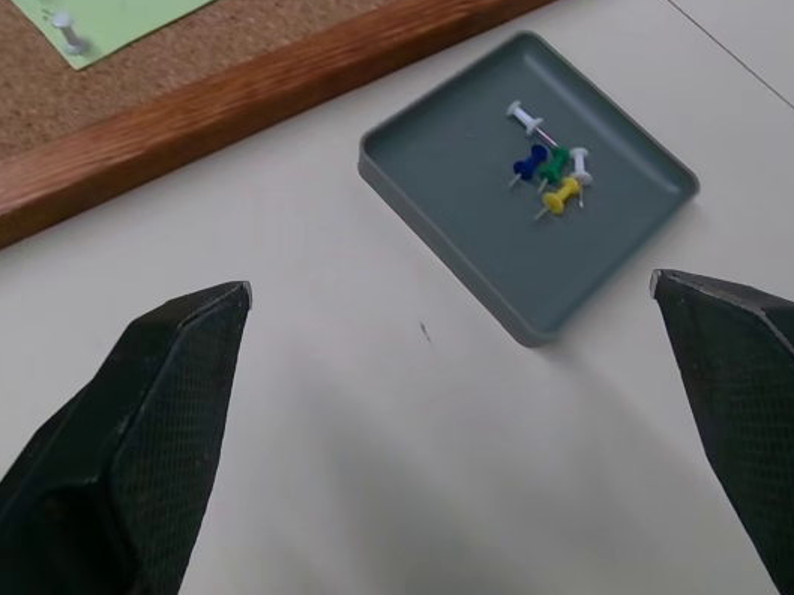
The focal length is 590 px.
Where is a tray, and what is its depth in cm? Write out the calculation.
Location: (437, 160)
Endpoints: (434, 91), (616, 268)
Span in the image = sqrt((616 - 434)^2 + (268 - 91)^2) = 254 px
Actual span ≈ 9.0 cm
Distance from the camera = focal length * actual span / span in the image = 590 * 9.0 / 254 = 20.9 cm
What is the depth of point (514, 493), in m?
0.17
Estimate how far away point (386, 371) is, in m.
0.18
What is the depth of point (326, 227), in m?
0.20
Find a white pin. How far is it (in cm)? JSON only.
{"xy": [77, 45], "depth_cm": 19.5}
